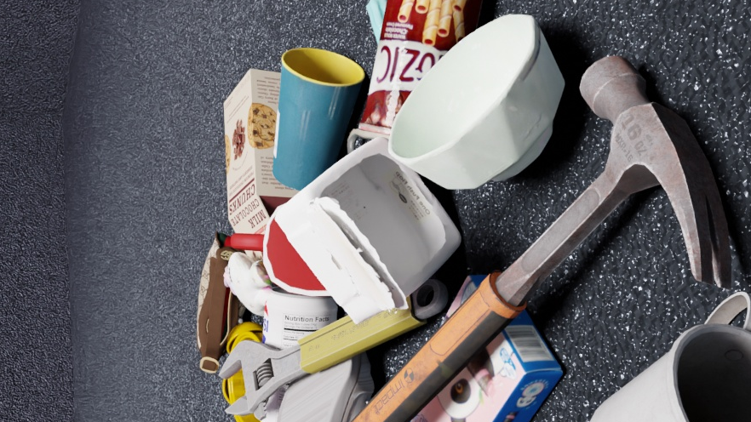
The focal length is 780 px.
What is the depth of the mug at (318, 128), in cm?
74.9
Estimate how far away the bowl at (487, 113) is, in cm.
48.4
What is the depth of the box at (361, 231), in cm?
52.3
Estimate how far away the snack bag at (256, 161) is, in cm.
84.3
